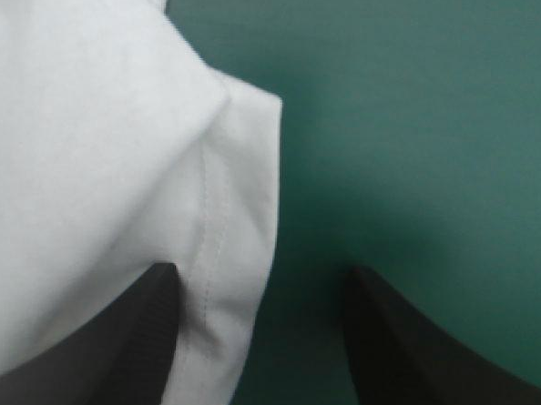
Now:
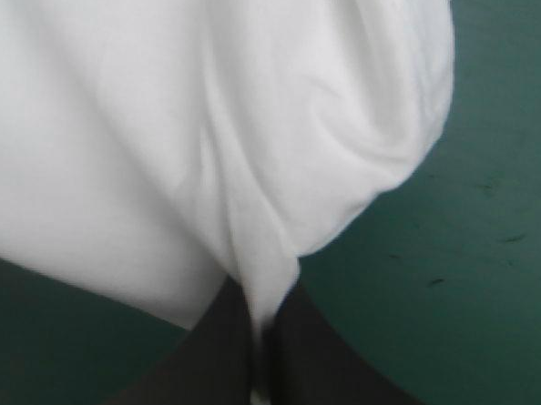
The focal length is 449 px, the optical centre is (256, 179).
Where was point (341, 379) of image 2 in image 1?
on the gripper
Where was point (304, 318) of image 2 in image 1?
on the gripper
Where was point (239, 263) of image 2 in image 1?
moved
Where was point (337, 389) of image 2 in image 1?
on the gripper
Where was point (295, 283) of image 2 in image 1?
on the gripper
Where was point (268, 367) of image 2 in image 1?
on the gripper
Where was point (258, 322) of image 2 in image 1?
on the gripper
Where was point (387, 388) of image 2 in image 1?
on the gripper
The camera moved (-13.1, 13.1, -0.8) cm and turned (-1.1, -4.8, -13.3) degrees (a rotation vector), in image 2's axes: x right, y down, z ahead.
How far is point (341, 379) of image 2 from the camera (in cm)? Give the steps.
Same point in image 1: it moves with the camera, so can't triangulate
Estimated depth ≈ 7.0 cm
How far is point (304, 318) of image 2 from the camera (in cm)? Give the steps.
Same point in image 1: it moves with the camera, so can't triangulate
Estimated depth ≈ 9.0 cm
